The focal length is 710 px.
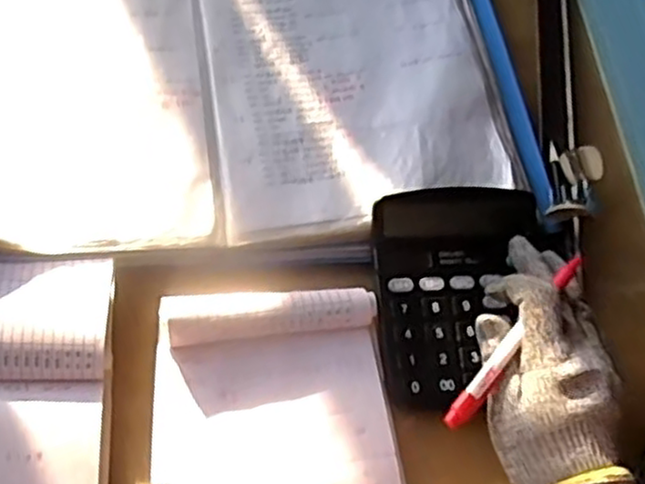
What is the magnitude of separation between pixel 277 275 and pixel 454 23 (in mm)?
259

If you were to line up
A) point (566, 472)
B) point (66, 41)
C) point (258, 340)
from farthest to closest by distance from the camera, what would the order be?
point (66, 41) > point (258, 340) > point (566, 472)

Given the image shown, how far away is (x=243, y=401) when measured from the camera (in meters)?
0.454

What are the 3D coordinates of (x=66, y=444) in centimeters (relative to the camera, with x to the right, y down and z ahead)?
(-15.4, 12.2, 41.9)

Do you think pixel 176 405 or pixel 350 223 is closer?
pixel 176 405

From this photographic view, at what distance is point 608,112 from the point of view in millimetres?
625

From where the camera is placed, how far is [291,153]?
0.518 meters

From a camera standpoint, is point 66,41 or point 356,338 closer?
point 356,338

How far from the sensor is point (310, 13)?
1.885 ft

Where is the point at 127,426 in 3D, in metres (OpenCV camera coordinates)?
(-0.123, 0.115, 0.441)

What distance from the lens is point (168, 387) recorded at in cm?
45.0

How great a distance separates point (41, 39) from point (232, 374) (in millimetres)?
306

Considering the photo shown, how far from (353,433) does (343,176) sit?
17.8cm

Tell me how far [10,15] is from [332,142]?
278mm

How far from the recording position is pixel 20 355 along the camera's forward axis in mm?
425

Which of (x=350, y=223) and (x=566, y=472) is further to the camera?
(x=350, y=223)

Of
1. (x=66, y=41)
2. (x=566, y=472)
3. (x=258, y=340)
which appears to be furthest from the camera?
(x=66, y=41)

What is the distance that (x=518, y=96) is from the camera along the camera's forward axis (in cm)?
58.9

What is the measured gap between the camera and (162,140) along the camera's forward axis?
1.672 feet

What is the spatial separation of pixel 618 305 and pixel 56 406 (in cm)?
41.6

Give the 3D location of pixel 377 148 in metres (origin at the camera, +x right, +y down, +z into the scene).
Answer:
(0.039, -0.070, 0.532)

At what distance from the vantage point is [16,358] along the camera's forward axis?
0.425 m

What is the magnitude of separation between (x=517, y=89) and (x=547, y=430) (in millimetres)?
288
